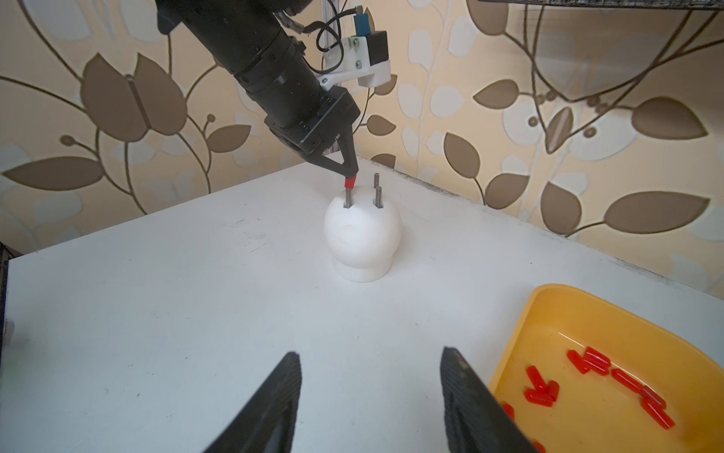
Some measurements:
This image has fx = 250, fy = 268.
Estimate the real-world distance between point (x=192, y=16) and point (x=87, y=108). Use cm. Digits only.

46.0

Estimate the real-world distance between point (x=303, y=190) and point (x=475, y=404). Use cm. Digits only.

58.8

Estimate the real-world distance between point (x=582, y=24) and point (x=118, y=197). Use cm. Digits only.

88.3

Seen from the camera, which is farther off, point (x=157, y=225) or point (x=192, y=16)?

point (x=157, y=225)

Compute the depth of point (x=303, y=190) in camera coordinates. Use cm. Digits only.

61.0

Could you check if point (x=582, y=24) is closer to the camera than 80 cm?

Yes

